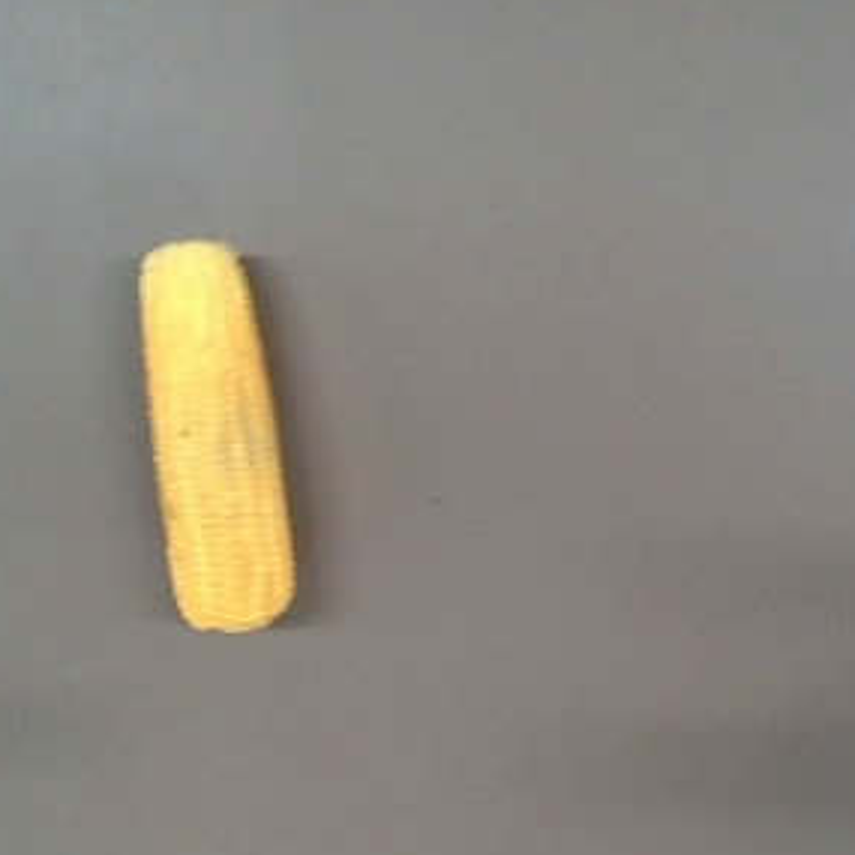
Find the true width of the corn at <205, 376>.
It's about 4.6 centimetres across.
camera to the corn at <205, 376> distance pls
Maybe 44.4 centimetres.
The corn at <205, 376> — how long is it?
That's around 15.2 centimetres.
